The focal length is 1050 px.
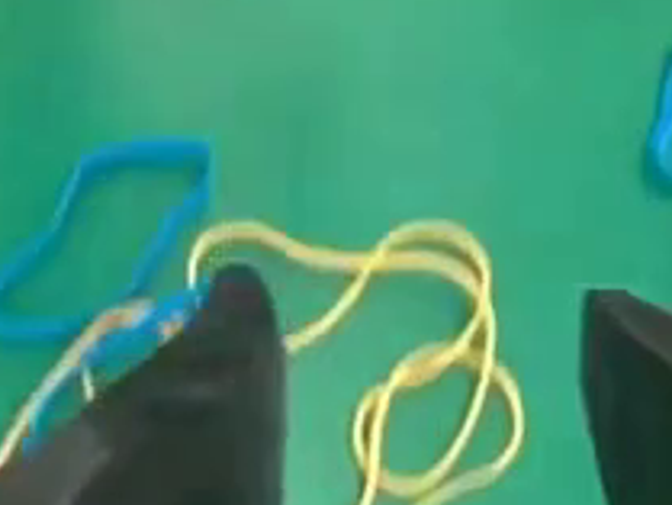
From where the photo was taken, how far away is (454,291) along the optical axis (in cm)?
29.4

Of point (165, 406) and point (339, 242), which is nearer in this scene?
point (165, 406)

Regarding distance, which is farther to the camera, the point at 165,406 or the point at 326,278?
the point at 326,278

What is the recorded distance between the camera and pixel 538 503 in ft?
0.89

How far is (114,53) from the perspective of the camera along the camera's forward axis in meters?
0.30

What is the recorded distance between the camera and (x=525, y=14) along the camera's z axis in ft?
1.15

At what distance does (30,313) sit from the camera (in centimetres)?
26.2

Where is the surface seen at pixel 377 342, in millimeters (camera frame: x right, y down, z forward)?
(11, 23, 281)

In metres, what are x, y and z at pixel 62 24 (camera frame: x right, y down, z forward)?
(-0.080, -0.067, 0.303)

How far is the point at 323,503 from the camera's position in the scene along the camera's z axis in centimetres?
25.9

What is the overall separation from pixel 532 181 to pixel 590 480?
3.55 inches

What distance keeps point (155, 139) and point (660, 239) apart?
0.509 ft

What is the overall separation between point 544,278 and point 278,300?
0.261 feet

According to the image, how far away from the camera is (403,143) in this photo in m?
0.31

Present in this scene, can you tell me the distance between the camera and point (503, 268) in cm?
30.2

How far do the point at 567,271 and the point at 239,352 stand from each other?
23.2 centimetres

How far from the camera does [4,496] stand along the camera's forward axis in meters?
0.06

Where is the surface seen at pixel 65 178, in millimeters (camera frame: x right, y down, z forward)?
(-72, -20, 281)

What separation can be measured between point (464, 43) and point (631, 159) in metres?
0.07
